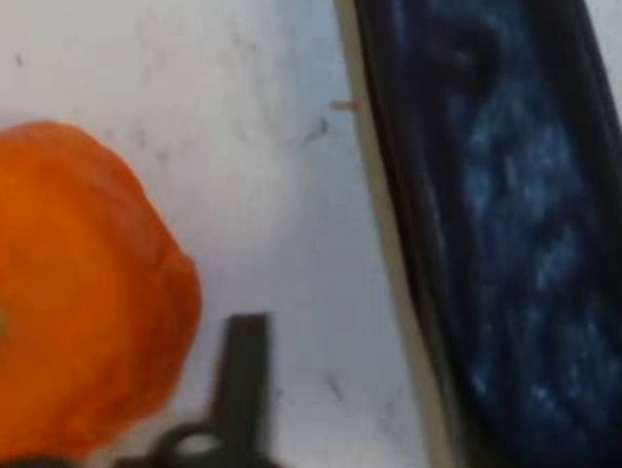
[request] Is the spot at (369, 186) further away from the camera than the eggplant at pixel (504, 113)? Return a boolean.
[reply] true
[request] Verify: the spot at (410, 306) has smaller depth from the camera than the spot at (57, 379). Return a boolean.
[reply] false
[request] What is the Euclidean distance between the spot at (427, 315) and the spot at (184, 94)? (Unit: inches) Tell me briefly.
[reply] 2.6 inches
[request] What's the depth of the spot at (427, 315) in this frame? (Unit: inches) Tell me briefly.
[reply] 8.2 inches from the camera.
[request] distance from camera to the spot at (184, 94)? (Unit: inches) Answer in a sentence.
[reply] That's 9.4 inches.
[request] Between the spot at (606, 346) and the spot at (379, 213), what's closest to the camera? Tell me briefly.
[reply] Going with the spot at (606, 346).
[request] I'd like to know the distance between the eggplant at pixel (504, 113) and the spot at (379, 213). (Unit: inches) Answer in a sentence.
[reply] They're about 1.7 inches apart.
